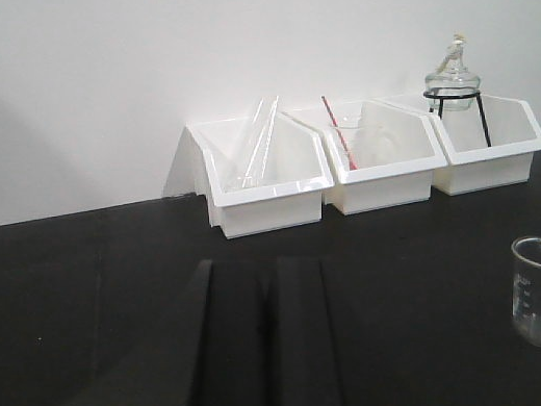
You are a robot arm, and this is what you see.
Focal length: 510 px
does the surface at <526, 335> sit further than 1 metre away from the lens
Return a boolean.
false
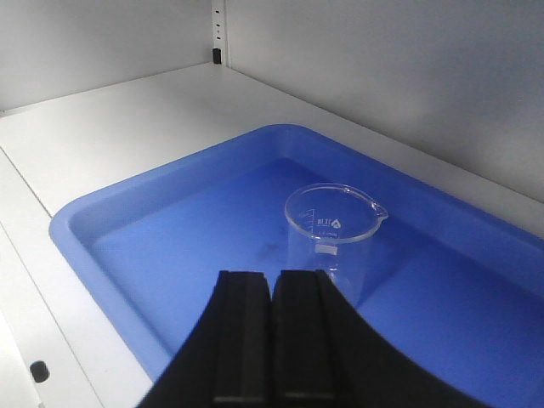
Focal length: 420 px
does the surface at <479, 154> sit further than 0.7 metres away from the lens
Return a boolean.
false
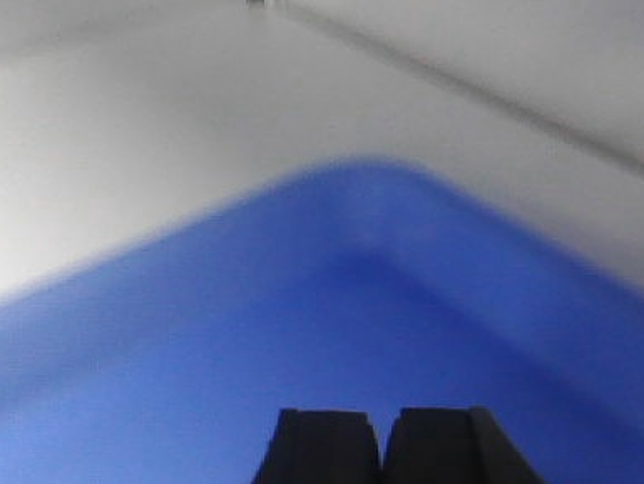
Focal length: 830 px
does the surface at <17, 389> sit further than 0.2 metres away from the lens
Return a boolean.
true
